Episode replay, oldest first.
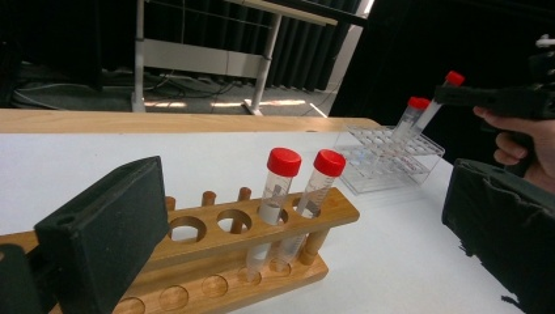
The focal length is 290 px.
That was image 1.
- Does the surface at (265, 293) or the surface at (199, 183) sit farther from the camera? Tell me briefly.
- That's the surface at (199, 183).
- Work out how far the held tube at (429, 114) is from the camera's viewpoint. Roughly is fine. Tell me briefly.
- 17 inches or so.
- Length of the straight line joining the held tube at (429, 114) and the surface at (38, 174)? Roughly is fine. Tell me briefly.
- I'd say 19 inches.
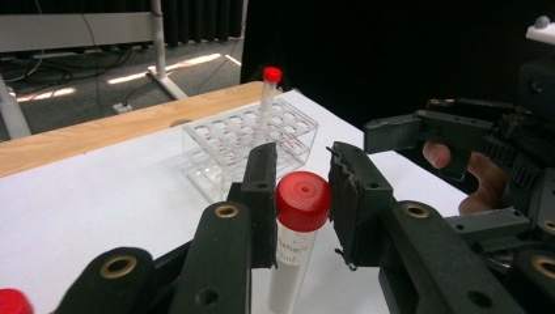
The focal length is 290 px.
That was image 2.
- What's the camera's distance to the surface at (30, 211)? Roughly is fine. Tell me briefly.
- Maybe 11 inches.
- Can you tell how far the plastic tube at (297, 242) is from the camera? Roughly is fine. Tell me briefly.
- Roughly 4 inches from the viewpoint.
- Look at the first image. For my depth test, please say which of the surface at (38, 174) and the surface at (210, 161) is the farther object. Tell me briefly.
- The surface at (210, 161) is farther.
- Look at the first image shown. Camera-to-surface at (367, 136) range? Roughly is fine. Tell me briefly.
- About 16 inches.
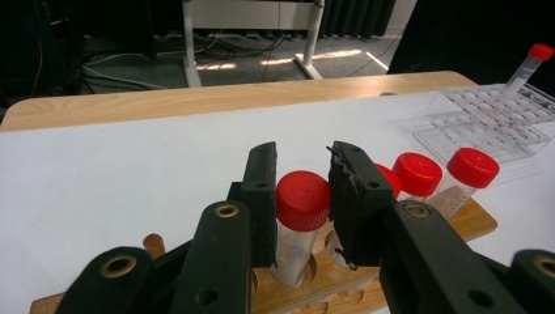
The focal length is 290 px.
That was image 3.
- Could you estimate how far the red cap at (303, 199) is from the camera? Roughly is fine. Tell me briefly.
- The depth is 4 inches.
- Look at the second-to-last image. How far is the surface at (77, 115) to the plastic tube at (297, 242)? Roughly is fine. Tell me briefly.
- Around 64 inches.
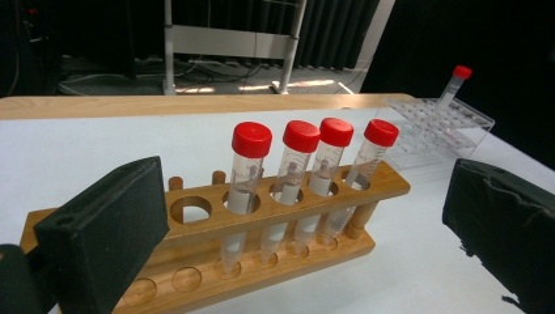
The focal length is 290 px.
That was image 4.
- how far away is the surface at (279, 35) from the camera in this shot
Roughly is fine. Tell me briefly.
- 69 inches from the camera.
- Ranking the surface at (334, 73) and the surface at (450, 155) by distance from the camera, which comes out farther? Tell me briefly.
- The farther one is the surface at (334, 73).
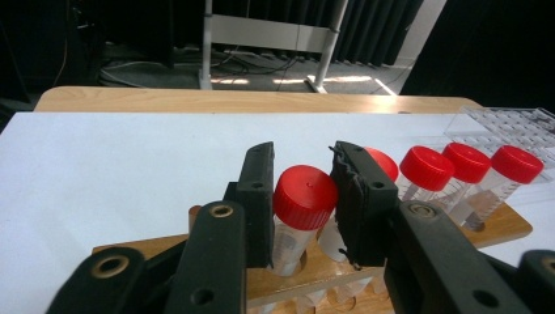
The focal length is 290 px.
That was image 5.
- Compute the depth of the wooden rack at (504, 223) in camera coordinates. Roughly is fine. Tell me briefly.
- The wooden rack at (504, 223) sits about 7 inches away.
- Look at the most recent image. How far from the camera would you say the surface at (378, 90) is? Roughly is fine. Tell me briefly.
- Somewhere near 84 inches.
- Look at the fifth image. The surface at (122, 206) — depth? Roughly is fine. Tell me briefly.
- It's roughly 9 inches from the lens.
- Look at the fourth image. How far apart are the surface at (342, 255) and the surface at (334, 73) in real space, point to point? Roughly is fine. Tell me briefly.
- Approximately 99 inches.
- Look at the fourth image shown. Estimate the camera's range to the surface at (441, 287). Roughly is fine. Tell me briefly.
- Around 10 inches.
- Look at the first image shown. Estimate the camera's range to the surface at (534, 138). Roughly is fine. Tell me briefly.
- About 13 inches from the camera.
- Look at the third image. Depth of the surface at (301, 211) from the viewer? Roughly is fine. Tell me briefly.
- Its depth is about 3 inches.
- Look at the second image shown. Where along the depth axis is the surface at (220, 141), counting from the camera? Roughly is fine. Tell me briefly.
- Approximately 13 inches.
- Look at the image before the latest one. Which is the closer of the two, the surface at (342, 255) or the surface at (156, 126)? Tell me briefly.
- The surface at (342, 255), I think.
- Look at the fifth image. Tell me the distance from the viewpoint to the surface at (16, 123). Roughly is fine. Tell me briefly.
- About 11 inches from the camera.
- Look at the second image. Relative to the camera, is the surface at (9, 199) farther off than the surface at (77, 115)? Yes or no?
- no
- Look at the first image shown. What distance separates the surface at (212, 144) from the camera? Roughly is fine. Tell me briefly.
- It's roughly 16 inches from the lens.
